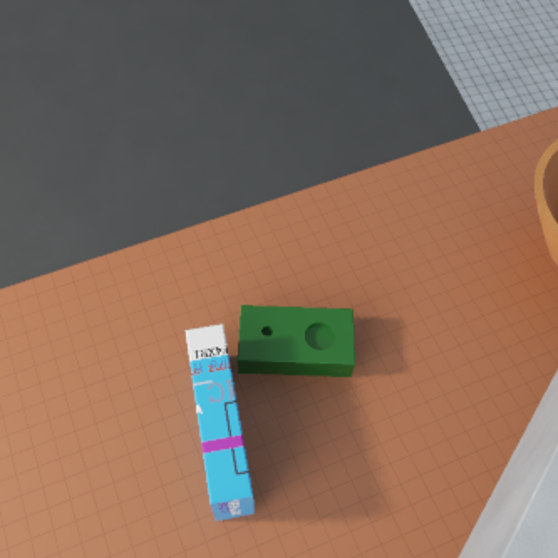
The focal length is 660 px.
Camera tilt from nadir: 31 deg
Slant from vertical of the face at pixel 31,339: 90 deg
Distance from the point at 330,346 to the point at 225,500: 10.4 cm
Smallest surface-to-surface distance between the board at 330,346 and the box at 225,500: 0.5 cm
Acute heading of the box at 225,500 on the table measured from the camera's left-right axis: 79 deg
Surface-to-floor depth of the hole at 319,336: 0.4 cm
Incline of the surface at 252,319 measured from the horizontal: 0 deg
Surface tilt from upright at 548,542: 90 deg
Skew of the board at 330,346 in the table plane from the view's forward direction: 90 deg
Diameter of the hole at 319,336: 1.6 cm
